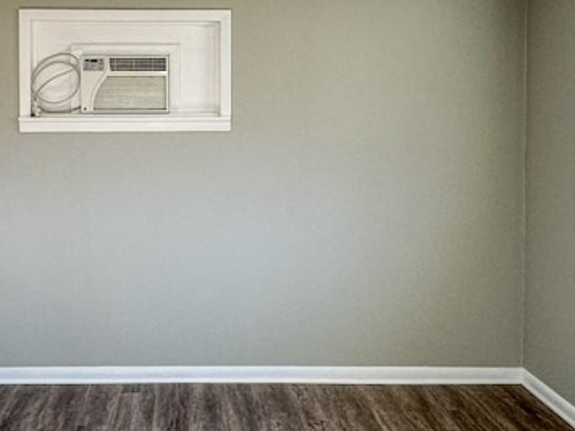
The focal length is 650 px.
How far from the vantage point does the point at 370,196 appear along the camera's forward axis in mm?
3809

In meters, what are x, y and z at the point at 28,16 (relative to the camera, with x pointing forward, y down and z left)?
(3.46, -1.11, 1.45)

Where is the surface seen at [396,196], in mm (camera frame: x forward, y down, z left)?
(3824, -118, -617)

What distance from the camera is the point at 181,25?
363 centimetres

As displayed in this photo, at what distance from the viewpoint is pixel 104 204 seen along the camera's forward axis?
364cm

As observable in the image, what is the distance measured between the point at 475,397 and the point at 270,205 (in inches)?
60.0

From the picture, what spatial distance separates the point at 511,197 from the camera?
153 inches

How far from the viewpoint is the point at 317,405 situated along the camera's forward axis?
11.7 feet

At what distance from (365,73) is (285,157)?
664 mm

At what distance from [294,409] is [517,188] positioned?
178 cm

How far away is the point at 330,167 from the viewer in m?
3.76

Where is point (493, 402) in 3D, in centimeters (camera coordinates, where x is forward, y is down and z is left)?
(370, 99, -109)

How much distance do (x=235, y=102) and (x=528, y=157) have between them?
5.57 ft

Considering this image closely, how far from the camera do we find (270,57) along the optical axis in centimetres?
366

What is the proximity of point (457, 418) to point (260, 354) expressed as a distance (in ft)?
3.57

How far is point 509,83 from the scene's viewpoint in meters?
3.82

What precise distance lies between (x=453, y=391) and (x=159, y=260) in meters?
1.80

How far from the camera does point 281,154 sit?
12.2 feet
